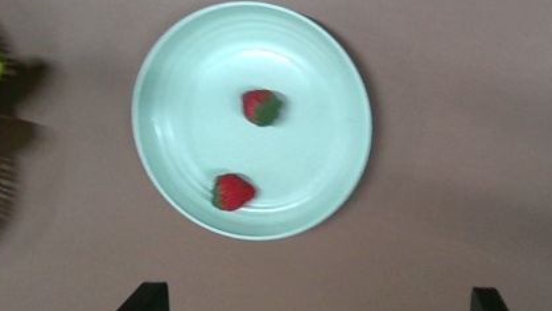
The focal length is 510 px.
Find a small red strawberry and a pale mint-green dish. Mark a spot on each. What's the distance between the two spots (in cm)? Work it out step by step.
Small red strawberry: at (233, 192), depth ≈ 43.2 cm
Pale mint-green dish: at (230, 49), depth ≈ 42.7 cm
Offset in the image plane ≈ 12.0 cm
Depth offset = 43.2 - 42.7 = 0.5 cm
Distance = √(offset in the image plane² + depth offset²) = √(12.0² + 0.5²) = 12.0 cm
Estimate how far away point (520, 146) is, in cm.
42.8
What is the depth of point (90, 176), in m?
0.468
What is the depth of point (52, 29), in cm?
44.5
